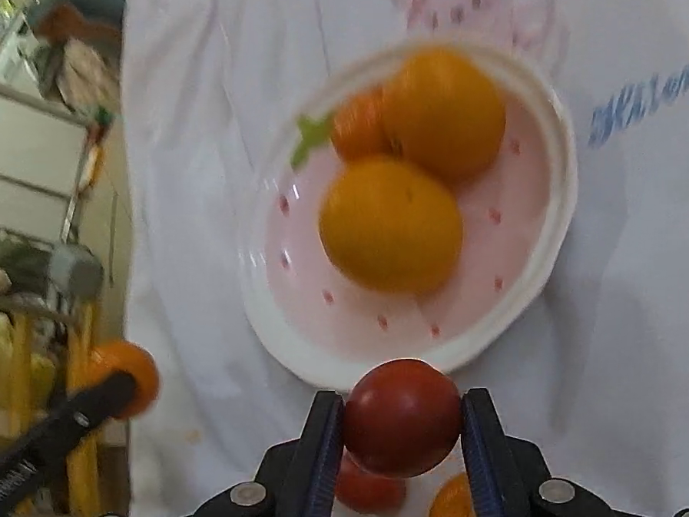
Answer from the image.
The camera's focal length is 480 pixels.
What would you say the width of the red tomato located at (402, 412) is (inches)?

Roughly 1.2 in.

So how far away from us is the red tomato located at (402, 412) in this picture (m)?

0.116 m, roughly.

